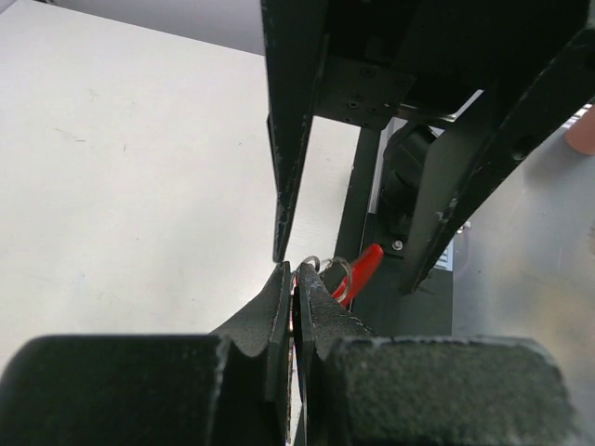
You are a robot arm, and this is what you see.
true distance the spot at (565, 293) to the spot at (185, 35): 80 cm.
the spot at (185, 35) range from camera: 73 cm.
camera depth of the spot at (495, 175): 14 cm.
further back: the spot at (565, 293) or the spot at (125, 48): The spot at (125, 48).
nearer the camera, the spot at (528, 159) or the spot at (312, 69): The spot at (312, 69).
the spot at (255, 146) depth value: 58 cm.
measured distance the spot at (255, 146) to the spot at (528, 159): 46 cm.
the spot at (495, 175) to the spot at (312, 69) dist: 8 cm.
